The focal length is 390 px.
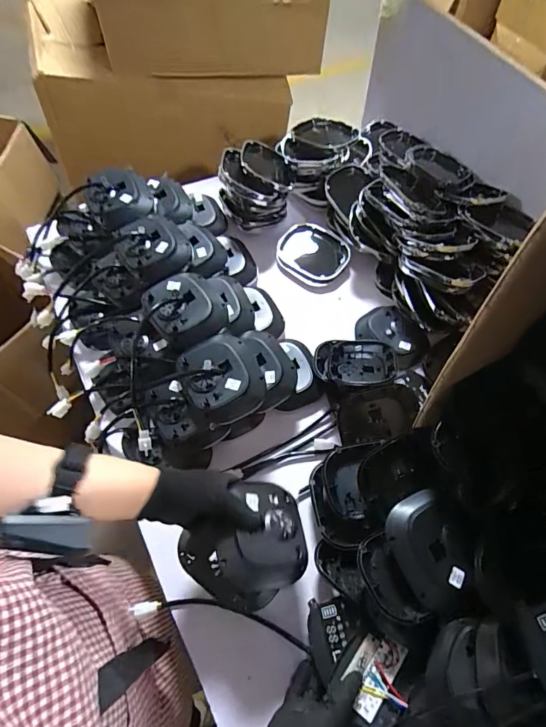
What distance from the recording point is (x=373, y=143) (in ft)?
2.978

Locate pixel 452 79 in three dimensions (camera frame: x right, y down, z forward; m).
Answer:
(0.371, -0.564, 0.853)

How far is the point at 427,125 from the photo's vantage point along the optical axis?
93.7 cm

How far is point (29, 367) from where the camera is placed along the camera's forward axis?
104.3cm

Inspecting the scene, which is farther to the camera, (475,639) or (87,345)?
(87,345)

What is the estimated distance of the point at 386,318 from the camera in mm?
758

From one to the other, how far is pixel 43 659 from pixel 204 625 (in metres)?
0.297

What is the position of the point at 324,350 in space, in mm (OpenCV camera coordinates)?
(97, -18, 707)

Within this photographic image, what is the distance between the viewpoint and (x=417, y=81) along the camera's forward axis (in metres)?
0.910

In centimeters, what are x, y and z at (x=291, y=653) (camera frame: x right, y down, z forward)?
(2.6, 39.9, 48.4)

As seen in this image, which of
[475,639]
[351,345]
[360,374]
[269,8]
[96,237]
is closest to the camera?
[475,639]

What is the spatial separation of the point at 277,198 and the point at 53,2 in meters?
0.802

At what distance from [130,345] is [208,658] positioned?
0.486 meters

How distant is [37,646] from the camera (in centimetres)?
26.3

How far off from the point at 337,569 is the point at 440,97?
0.964m

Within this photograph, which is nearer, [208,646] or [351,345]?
[208,646]

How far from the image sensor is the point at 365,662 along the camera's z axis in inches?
16.91

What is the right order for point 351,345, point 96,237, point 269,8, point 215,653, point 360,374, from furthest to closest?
point 269,8 → point 96,237 → point 351,345 → point 360,374 → point 215,653

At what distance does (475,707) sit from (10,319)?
1304 mm

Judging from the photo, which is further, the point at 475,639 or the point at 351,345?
the point at 351,345

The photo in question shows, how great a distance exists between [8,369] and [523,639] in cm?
115.9

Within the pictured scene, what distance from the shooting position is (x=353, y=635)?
45.0 centimetres

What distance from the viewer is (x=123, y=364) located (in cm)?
66.9
